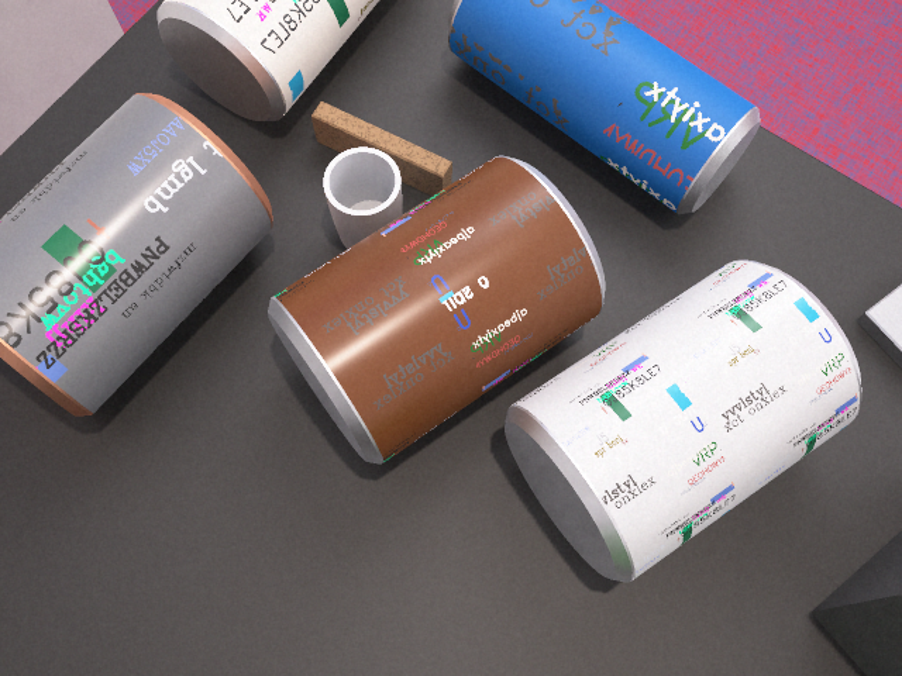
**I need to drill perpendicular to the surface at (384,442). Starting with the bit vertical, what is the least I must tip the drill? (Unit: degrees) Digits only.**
72

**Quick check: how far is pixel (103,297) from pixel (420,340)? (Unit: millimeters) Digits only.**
114

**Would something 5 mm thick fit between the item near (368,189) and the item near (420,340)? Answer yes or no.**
Yes.

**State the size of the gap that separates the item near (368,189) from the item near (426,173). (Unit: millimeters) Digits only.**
11

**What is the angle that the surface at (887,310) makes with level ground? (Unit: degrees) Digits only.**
0

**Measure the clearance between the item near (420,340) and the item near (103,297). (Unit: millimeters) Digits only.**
27

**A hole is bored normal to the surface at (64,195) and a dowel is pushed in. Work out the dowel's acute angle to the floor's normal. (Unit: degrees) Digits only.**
15

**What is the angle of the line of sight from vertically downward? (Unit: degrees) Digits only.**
20

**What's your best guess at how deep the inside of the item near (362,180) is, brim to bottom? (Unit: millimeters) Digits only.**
38

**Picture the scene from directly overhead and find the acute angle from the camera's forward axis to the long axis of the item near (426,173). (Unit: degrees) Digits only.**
63

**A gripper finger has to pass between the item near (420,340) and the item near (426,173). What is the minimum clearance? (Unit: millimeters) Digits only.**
18

